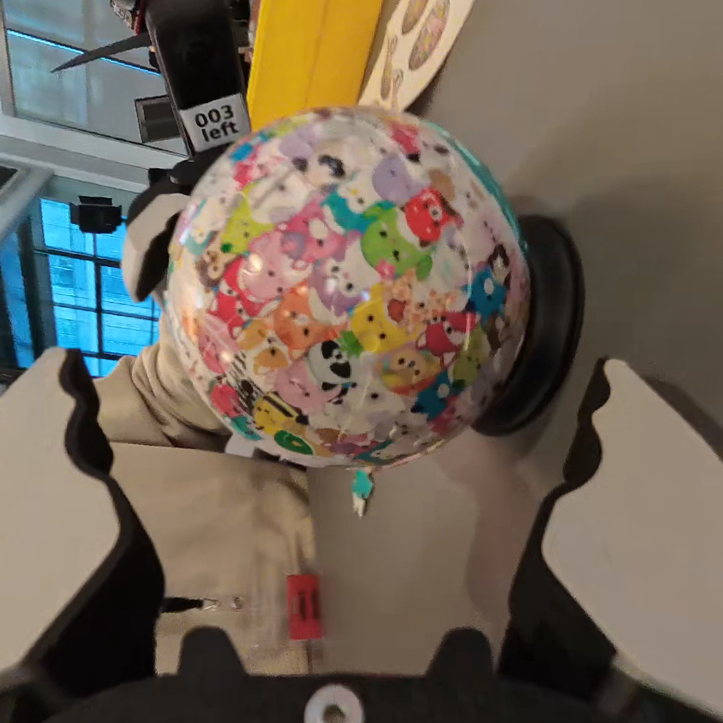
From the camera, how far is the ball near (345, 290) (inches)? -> 5.0
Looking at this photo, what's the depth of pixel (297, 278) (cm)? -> 12.7
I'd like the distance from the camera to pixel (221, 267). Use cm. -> 13.4
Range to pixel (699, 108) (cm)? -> 14.1
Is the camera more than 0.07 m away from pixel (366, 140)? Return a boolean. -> true
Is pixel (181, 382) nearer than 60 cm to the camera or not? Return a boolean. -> true
